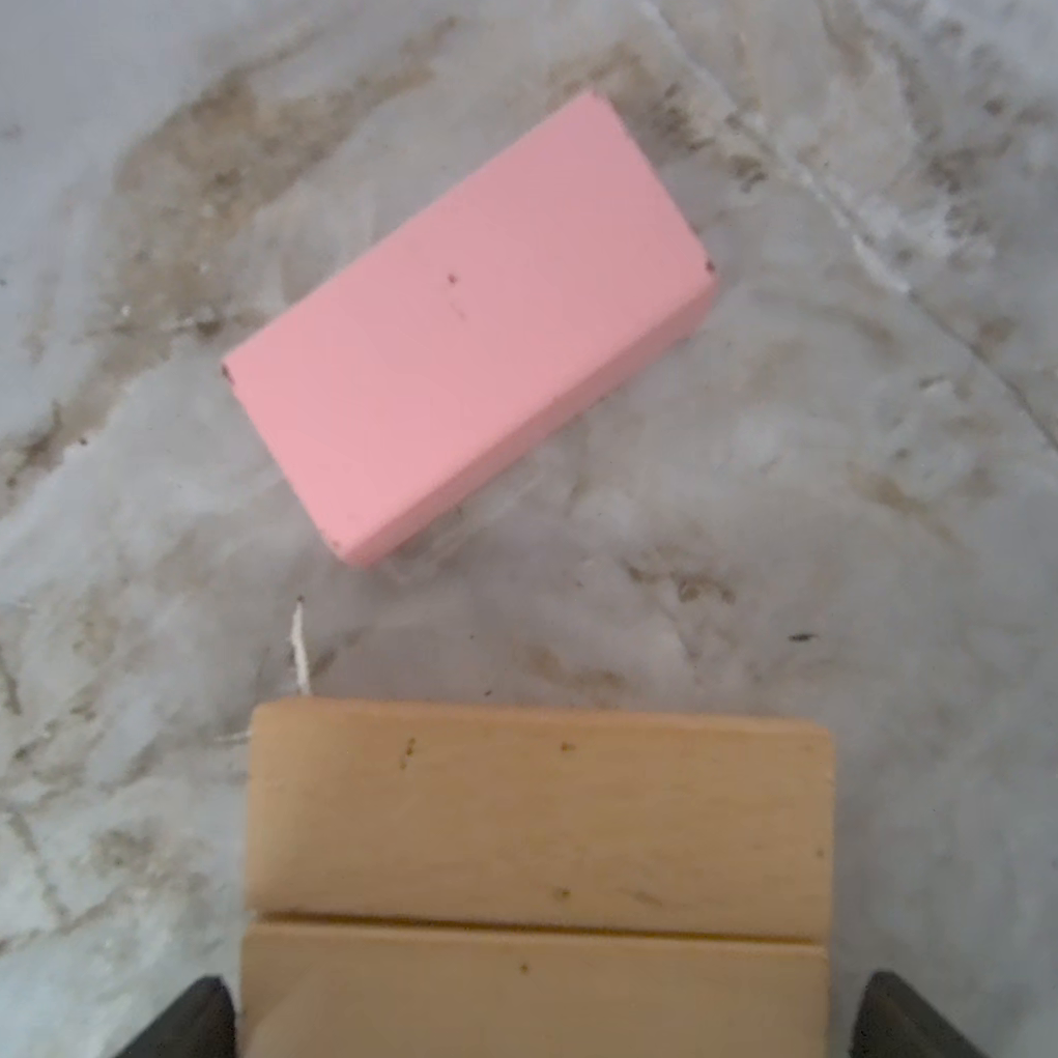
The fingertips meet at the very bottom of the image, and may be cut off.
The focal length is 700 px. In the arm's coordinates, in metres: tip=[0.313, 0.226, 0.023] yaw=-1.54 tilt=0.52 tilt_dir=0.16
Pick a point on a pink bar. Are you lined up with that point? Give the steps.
Pink bar: pixel (467, 321)
Spot straight below the gripper: (539, 1012)
Offset right in the image: about -0.008 m
Offset up in the image: about 0.085 m
Image right, in the arm's axes = (cos(yaw), sin(yaw)) = (cos(-1.54), sin(-1.54)) = (0.031, -1.000)
Image up, in the arm's axes = (-sin(yaw), cos(yaw)) = (1.000, 0.031)
Move = offset right * image right + offset up * image up = -0.008 * (0.031, -1.000) + 0.085 * (1.000, 0.031) = (0.085, 0.011) m
New position = tip + move = (0.313, 0.226) + (0.085, 0.011) = (0.398, 0.237) m
Distance to move = sqrt(0.085^2 + 0.011^2) = 0.086 m
Lined up (within 0.02 m)? 0.086 >= 0.02, so no
